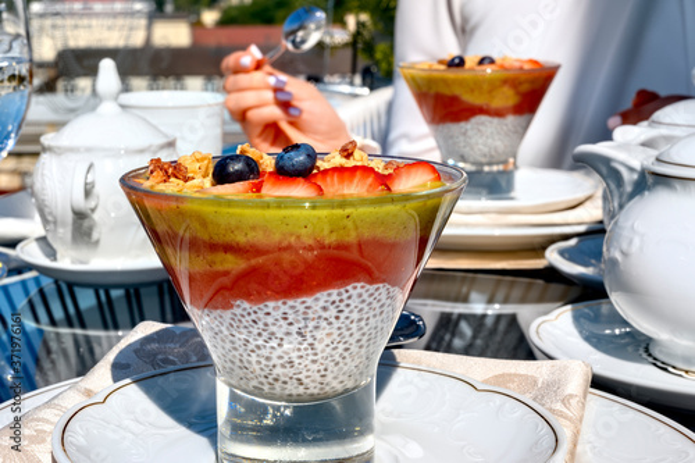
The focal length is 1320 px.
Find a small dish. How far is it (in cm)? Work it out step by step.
Location: (91, 270)
Opposite edges: (17, 256), (166, 278)
Apparent span = sqrt((166 - 17)**2 + (278 - 256)**2) = 151 px
Physical span ~ 11.4 cm
Depth = focal length * physical span / apparent span = 1320 * 11.4 / 151 = 99.7 cm
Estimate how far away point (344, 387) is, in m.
0.77
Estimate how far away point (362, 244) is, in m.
0.72
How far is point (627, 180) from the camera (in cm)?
93.2
